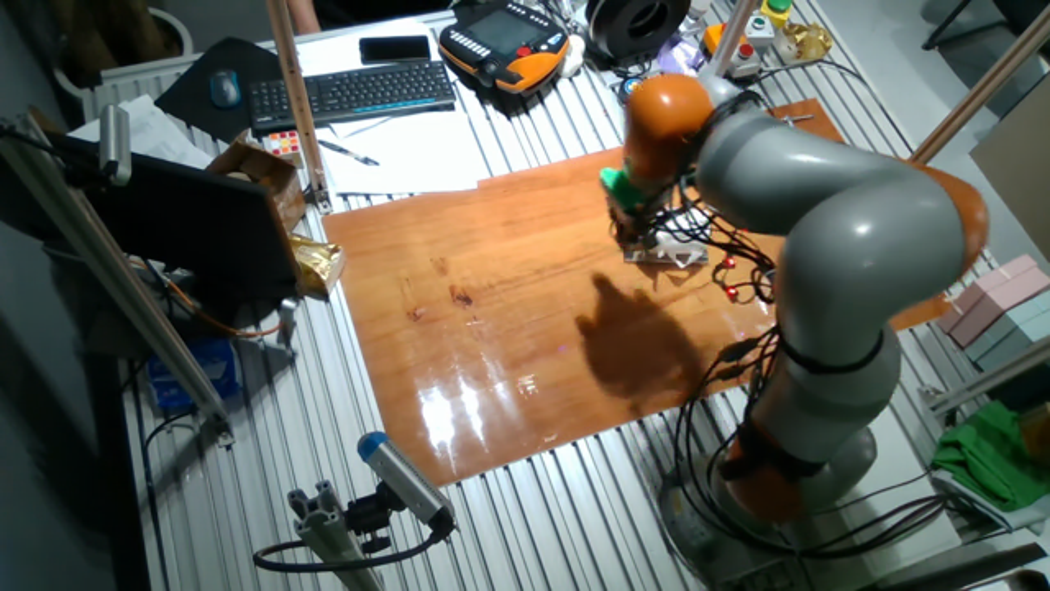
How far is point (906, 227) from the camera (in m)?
0.699
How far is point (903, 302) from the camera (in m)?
0.721
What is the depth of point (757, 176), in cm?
84.4
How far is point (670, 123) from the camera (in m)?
0.987
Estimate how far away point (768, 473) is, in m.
0.931
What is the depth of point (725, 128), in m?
0.897
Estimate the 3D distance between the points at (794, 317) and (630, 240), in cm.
60.1
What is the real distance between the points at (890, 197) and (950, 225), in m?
0.059
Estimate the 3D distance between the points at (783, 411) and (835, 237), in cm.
27.8
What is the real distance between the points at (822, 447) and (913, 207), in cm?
31.9
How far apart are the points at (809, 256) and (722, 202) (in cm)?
19.0
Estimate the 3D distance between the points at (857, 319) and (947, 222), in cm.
12.1
